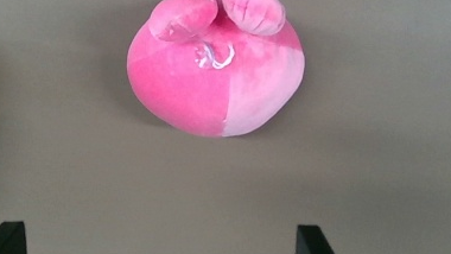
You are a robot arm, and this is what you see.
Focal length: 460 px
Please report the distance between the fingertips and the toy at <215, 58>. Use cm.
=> 25.6
